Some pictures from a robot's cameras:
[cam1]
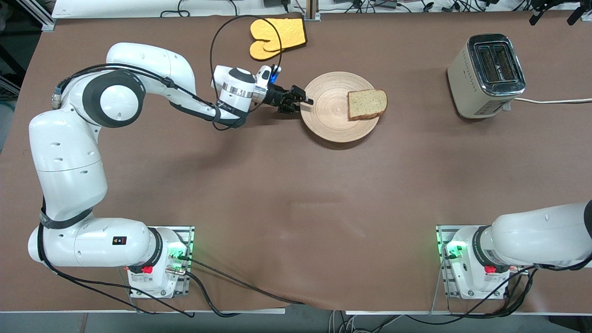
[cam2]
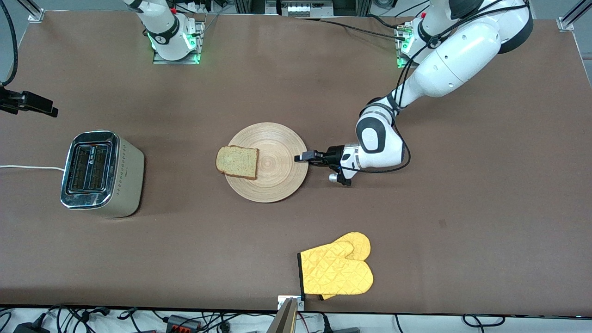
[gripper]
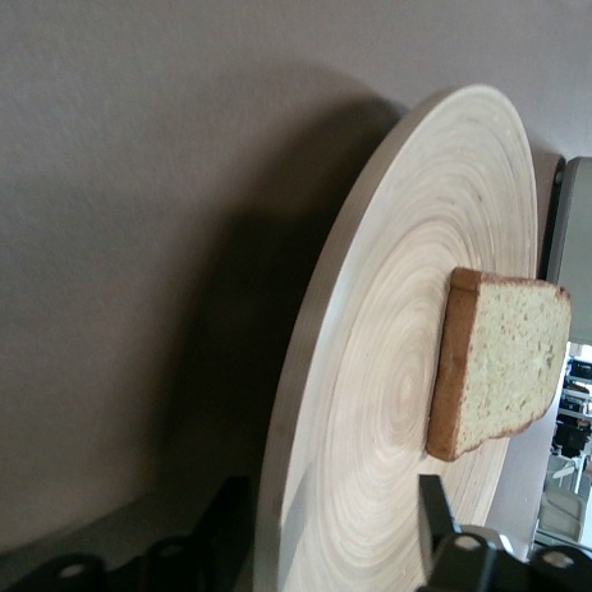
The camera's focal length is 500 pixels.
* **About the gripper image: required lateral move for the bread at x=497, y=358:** Right
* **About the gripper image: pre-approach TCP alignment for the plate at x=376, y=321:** Right: 1.4 cm, up: 5.3 cm
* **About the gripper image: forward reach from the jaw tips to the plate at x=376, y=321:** 5.8 cm
